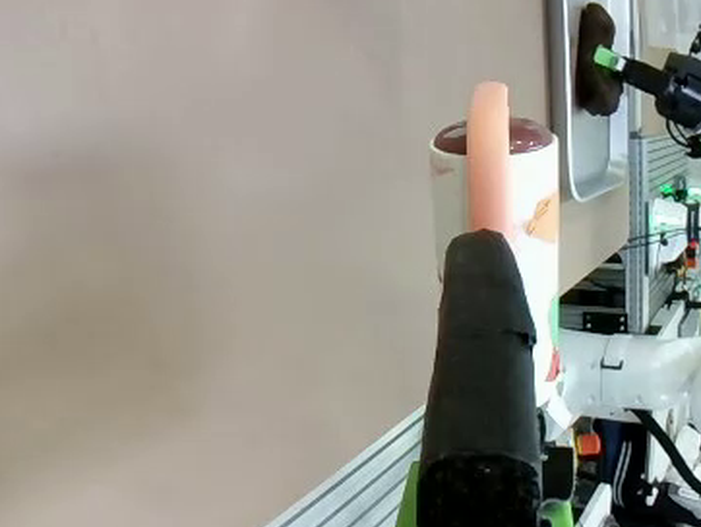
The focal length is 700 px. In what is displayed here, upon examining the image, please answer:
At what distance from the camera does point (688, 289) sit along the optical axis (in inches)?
98.77

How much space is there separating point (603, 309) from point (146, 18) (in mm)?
2167

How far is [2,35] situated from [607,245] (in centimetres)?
92.2

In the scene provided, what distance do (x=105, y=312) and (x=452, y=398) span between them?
233mm

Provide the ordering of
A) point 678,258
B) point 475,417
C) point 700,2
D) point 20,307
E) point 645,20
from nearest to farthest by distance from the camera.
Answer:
point 475,417 < point 20,307 < point 645,20 < point 678,258 < point 700,2

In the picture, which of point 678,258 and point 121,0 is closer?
point 121,0

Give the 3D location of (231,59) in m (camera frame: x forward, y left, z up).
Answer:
(0.359, 0.064, 0.108)

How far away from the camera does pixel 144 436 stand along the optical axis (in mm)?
325

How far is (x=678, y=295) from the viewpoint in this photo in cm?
250.3

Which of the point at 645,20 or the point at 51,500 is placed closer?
the point at 51,500

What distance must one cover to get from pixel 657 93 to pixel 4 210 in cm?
81.8

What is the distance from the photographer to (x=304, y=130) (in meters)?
0.416

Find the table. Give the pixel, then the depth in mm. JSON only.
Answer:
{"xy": [101, 185], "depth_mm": 299}

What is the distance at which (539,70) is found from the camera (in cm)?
72.8

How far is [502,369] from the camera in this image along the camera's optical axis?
0.115 meters

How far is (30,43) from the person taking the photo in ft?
0.859

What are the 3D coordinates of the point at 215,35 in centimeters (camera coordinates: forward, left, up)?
(34.9, 7.2, 11.7)

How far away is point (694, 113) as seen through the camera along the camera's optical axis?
0.830m
